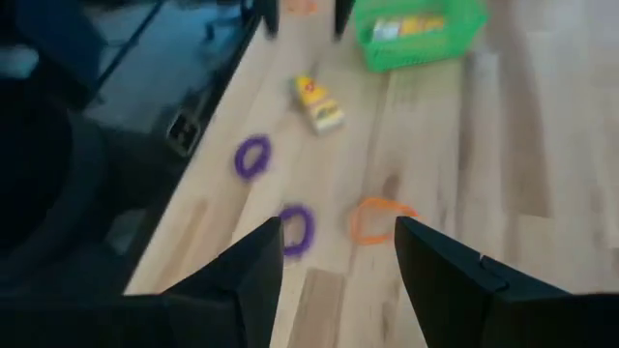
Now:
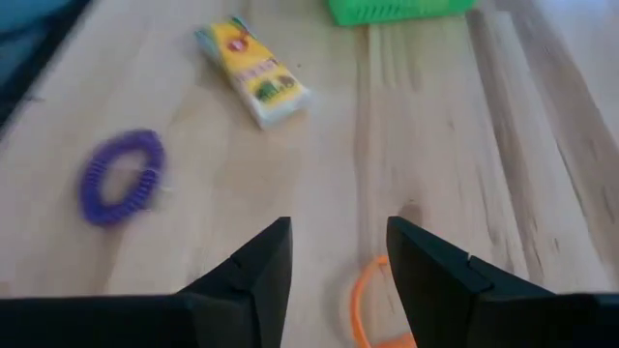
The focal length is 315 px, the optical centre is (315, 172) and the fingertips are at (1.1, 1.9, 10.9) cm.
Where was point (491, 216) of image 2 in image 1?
[441, 184]
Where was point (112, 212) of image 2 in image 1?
[248, 173]
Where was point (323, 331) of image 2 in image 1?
[336, 234]
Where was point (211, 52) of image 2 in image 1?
[295, 92]
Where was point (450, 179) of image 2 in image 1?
[421, 163]
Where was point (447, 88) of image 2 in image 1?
[434, 109]
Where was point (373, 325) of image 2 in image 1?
[363, 230]
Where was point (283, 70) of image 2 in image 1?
[333, 101]
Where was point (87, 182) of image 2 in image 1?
[238, 158]
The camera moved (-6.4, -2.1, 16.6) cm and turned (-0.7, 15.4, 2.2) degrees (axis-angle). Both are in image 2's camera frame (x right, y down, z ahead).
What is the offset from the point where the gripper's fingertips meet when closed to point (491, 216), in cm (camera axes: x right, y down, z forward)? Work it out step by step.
Same point in image 1: (441, 184)
Lens distortion: small
Corrected for the turn = (441, 184) rotated by (0.7, -15.4, -2.2) degrees = (351, 177)
Disparity in x = 351 − 491 = -140 px
Pixels from centre = 351 − 315 = 36 px
Depth = (focal length × move right − pixels from centre × move ahead) ÷ disparity = (315 × (-6.4) − 36 × 16.6) ÷ (-140) = (-2016 − 597.6) ÷ (-140) = -2613.6 ÷ (-140) = 18.7 cm
Right of the camera ≈ 10.6 cm
Down from the camera ≈ 2.6 cm
Offset = (right, down, depth) − fingertips = (10.6, 2.6, 18.7) − (1.1, 1.9, 10.9) = (9.5, 0.7, 7.8) cm
Would the fingertips close on that exact spot? no
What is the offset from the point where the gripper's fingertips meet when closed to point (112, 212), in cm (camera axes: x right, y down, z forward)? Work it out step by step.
Same point in image 1: (248, 173)
Lens distortion: small
Corrected for the turn = (248, 173) rotated by (0.7, -15.4, -2.2) degrees = (152, 174)
Disparity in x = 152 − 112 = 40 px
Pixels from centre = 152 − 315 = -163 px
Depth = (focal length × move right − pixels from centre × move ahead) ÷ disparity = (315 × (-6.4) − (-163) × 16.6) ÷ 40 = (-2016 − (-2705.8)) ÷ 40 = 689.8 ÷ 40 = 17.2 cm
Right of the camera ≈ -11.3 cm
Down from the camera ≈ 2.2 cm
Offset = (right, down, depth) − fingertips = (-11.3, 2.2, 17.2) − (1.1, 1.9, 10.9) = (-12.4, 0.3, 6.3) cm
Would the fingertips close on that exact spot? no
